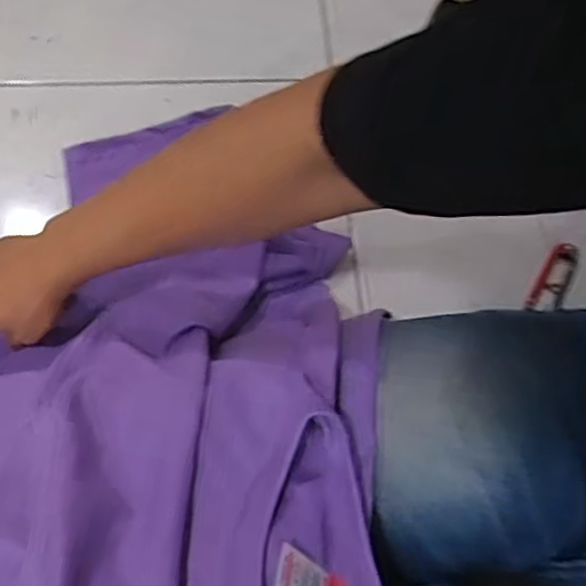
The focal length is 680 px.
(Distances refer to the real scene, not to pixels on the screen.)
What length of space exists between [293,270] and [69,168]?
9.32 inches

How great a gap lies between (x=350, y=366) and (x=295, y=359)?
0.121 ft

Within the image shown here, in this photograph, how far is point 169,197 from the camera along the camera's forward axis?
1.386ft

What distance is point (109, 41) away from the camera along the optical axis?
2.483 feet

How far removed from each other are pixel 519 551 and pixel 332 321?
0.606 ft

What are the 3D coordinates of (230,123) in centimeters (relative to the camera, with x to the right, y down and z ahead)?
(-4.0, -10.1, 40.7)

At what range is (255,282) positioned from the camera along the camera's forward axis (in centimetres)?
59.6

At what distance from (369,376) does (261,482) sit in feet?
0.34

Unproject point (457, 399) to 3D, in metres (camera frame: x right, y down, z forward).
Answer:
(0.099, 0.067, 0.456)

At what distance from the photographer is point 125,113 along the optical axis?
696mm

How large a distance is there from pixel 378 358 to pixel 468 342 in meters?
0.07

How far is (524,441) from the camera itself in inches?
17.88

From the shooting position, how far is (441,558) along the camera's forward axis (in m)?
0.46

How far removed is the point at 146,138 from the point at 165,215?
27.0 cm

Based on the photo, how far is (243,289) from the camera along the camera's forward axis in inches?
23.22

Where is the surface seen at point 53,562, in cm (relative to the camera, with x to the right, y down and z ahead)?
(-13.6, 15.3, 36.1)

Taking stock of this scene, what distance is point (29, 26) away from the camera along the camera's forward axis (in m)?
0.72

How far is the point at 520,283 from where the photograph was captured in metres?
0.66
